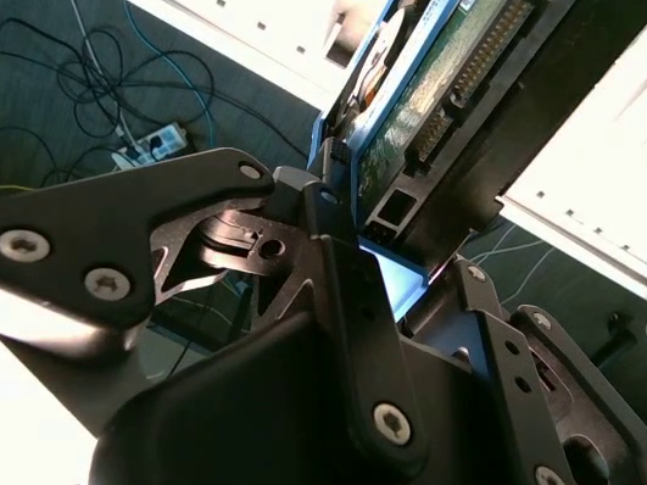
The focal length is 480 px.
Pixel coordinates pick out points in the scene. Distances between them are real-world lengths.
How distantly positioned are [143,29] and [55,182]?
0.574m

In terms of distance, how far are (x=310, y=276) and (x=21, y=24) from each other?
1.480 meters

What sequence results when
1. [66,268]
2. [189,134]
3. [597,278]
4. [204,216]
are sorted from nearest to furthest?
[66,268] < [204,216] < [189,134] < [597,278]

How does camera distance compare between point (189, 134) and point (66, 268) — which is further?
point (189, 134)

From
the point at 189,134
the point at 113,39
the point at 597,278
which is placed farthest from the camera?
the point at 597,278

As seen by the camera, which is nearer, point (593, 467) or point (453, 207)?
point (593, 467)

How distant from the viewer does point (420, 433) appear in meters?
0.071

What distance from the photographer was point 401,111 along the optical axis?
5.23 inches

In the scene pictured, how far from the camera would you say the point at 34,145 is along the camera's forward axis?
1.409m

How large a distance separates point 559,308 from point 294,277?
170.2 centimetres

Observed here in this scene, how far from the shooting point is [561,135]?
1.470 ft

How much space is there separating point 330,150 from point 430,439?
9.7 centimetres

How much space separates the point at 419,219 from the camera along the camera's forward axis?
0.419 ft

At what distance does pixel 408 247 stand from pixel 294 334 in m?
0.060

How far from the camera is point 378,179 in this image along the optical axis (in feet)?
0.428

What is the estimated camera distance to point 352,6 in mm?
393

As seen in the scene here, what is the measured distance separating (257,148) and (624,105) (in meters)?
1.061

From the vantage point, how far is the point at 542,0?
9.5cm

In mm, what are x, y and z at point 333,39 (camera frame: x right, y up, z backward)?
(8, 164, -382)

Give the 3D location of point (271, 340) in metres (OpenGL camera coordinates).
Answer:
(-0.008, -0.016, -0.078)

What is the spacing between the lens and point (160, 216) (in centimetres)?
8.6

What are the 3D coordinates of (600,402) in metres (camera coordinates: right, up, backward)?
(0.060, -0.035, -0.105)

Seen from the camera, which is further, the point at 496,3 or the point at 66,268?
the point at 496,3
